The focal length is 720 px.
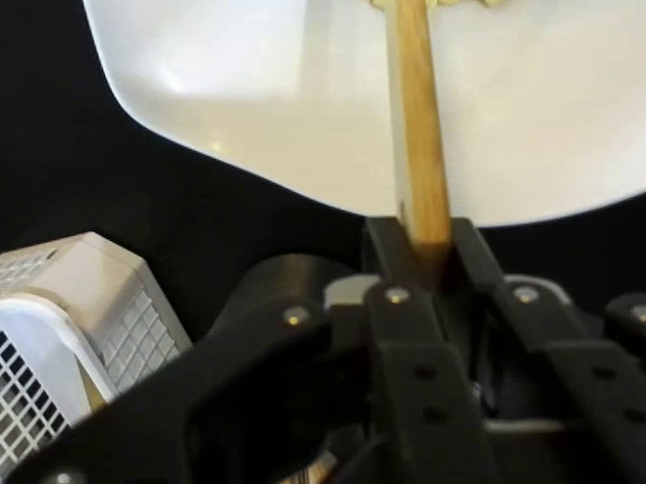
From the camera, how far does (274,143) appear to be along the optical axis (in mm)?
308

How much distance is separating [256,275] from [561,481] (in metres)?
0.42

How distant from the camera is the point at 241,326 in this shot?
11.9cm

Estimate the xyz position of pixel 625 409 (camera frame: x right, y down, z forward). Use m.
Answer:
(0.038, 0.021, 0.094)

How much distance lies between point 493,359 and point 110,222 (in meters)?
0.45

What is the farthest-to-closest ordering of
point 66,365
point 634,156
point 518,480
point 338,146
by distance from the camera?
point 66,365
point 338,146
point 634,156
point 518,480

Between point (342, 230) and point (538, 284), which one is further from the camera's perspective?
point (342, 230)

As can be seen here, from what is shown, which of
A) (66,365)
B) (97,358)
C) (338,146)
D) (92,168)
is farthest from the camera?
(66,365)

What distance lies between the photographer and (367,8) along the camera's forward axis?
14.38 inches

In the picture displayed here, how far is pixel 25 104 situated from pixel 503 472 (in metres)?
0.49

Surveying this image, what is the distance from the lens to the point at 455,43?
13.94 inches

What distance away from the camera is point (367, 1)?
36.6 cm

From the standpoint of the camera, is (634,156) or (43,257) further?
(43,257)

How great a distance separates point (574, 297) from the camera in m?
0.47

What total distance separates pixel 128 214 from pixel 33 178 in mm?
81

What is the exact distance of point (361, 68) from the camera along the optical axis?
35.5cm

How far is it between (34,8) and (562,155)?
1.173 ft

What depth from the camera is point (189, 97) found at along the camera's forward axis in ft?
1.01

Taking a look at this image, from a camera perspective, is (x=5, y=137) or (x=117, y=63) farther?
(x=5, y=137)

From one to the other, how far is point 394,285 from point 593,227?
33.8 centimetres

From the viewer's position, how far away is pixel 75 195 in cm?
53.6

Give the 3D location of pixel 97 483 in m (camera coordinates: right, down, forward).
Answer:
(-0.027, 0.028, 0.085)

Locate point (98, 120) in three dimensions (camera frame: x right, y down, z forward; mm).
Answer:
(-157, -85, 492)
